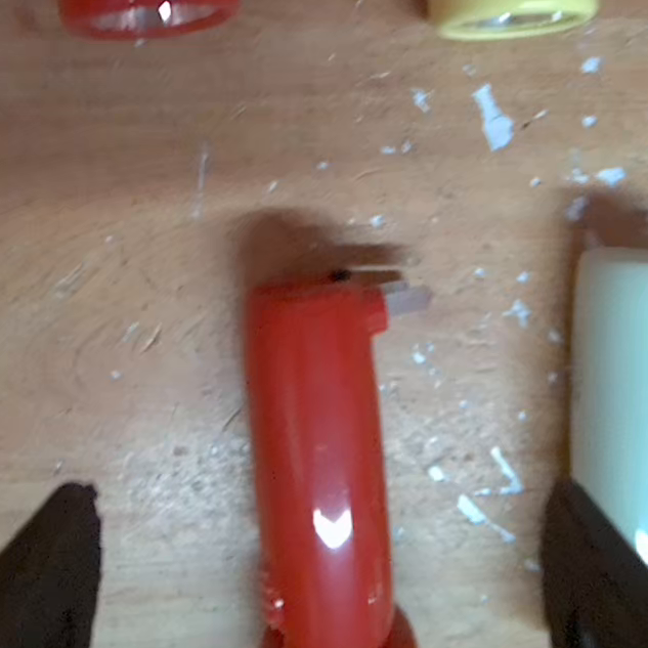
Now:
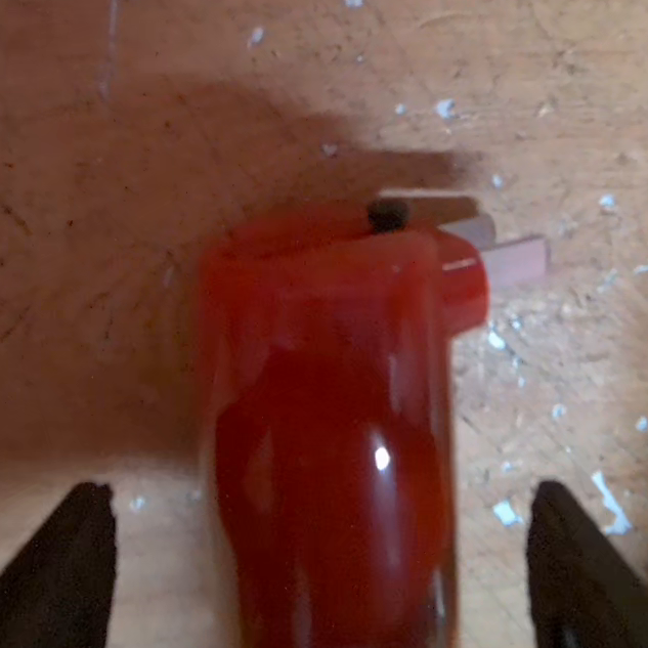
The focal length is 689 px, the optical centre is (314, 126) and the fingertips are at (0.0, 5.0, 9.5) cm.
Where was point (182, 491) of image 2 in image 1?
[238, 444]
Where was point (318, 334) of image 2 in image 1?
[297, 340]
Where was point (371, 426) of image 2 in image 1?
[326, 394]
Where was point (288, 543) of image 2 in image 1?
[288, 472]
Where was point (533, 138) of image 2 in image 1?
[430, 236]
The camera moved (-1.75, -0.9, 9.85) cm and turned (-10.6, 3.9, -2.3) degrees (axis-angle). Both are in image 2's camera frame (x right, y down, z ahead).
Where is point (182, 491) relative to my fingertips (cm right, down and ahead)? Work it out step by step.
Same point in image 1: (238, 444)
Lens distortion: small
With the camera's turn undone = (238, 444) rotated by (10.6, -3.9, 2.3) degrees = (187, 298)
Parallax in y = 298 - 491 = -193 px
Pixels from centre = 298 - 126 = 172 px
Depth = (focal length · move down - pixels from centre · move ahead) / parallax = (689 · (-0.9) - 172 · 9.85) / (-193) = (-620.1 - 1694.2) / (-193) = -2314.3 / (-193) = 12.0 cm
Right of the camera ≈ -2.3 cm
Down from the camera ≈ 6.0 cm
From the fingertips = (right, down, depth) - fingertips = (-2.3, 6.0, 12.0) - (0.0, 5.0, 9.5) = (-2.3, 1.0, 2.5) cm
Would the fingertips close on that exact spot? no
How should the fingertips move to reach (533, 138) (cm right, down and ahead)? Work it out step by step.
Same point in image 1: (430, 236)
Lens distortion: small
With the camera's turn undone = (430, 236) rotated by (10.6, -3.9, 2.3) degrees = (379, 111)
Parallax in x = 379 - 533 = -154 px
Pixels from centre = 379 - 314 = 65 px
Depth = (focal length · move right - pixels from centre · move ahead) / parallax = (689 · (-1.75) - 65 · 9.85) / (-154) = (-1205.75 - 640.25) / (-154) = -1846 / (-154) = 12.0 cm
Right of the camera = (x - centre x) · depth / focal length = (533 - 314) · 12.0 / 689 = 3.8 cm
Down from the camera = (y - centre y) · depth / focal length = (138 - 126) · 12.0 / 689 = 0.2 cm
From the fingertips = (right, down, depth) - fingertips = (3.8, 0.2, 12.0) - (0.0, 5.0, 9.5) = (3.8, -4.8, 2.5) cm
Would the fingertips close on that exact spot? no
